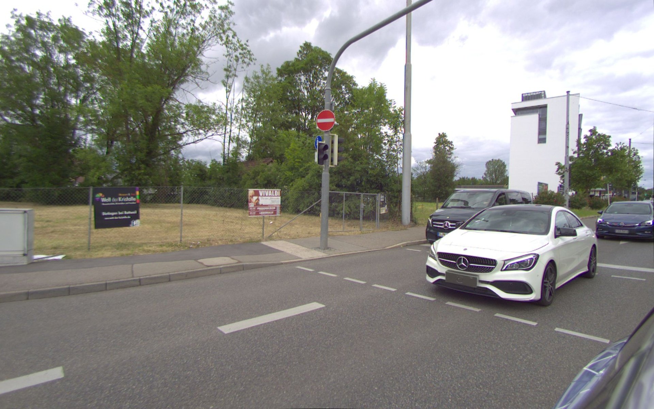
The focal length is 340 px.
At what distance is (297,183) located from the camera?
17.6 metres

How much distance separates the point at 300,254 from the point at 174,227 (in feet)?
20.6

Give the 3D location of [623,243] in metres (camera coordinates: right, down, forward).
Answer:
(10.12, 1.39, 11.35)

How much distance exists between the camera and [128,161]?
22.0m

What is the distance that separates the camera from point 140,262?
7.18 metres

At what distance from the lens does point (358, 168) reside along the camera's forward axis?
15.3 metres

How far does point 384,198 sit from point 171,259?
32.5ft

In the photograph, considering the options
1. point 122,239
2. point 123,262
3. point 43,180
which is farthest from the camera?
point 43,180

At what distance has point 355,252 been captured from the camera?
374 inches

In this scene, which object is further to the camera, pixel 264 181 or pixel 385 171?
pixel 264 181

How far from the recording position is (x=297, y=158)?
2039 centimetres

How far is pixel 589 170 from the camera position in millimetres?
34674

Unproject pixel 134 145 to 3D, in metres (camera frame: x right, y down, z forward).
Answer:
(-12.60, -3.54, 22.64)

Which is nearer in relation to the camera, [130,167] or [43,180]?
[130,167]

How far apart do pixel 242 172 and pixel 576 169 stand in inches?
1357

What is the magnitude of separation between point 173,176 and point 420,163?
48.9m

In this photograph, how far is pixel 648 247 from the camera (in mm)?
10480

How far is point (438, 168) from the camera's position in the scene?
68.5 metres

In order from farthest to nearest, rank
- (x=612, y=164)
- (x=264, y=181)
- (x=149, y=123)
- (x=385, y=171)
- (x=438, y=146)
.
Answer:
1. (x=438, y=146)
2. (x=612, y=164)
3. (x=149, y=123)
4. (x=264, y=181)
5. (x=385, y=171)

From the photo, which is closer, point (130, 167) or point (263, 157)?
point (130, 167)

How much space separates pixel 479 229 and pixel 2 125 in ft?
141

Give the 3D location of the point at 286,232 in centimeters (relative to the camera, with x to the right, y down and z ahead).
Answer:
(-129, 111, 1220)

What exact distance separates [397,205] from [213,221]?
8532 millimetres
